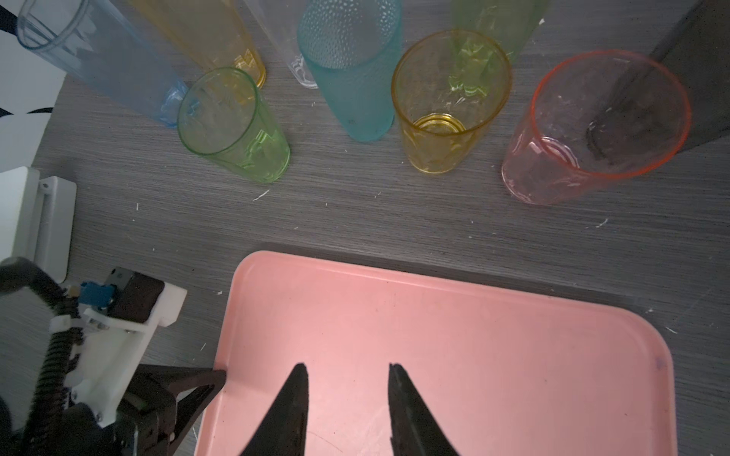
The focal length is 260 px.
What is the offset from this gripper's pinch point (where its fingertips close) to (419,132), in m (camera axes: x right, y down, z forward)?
(0.050, -0.117, 0.091)

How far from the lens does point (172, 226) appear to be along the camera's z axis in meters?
0.327

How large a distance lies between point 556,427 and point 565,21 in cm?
36.4

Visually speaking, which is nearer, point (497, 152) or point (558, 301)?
point (558, 301)

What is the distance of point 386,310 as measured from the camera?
0.819 feet

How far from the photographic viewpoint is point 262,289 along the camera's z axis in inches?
11.10

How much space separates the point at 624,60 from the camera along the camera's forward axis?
0.544ft

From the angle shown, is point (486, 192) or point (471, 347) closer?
point (471, 347)

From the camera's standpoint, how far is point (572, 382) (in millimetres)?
207

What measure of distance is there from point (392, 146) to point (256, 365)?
263 mm

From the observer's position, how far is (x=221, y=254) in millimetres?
303

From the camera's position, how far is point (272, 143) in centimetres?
25.7

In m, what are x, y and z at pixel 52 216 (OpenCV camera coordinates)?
(-0.407, -0.018, 0.347)

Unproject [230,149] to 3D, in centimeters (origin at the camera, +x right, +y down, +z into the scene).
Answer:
(-10.4, -6.5, 22.1)

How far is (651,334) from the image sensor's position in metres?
0.203

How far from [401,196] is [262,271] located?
17.1cm

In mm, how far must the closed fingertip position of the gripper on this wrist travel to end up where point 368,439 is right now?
187

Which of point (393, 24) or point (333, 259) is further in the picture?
point (333, 259)

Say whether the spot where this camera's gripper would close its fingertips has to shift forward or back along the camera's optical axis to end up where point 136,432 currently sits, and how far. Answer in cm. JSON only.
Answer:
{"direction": "forward", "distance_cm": 7.1}

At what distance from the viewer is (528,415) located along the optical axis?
20.9 cm

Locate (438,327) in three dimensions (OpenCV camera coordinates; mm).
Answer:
(81, 85, 236)

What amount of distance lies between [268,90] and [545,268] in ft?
1.199

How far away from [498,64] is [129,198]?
450mm

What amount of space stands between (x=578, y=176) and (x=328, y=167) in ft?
0.723

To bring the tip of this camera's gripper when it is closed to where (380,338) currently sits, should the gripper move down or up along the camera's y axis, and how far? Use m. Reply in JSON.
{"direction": "down", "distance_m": 0.047}
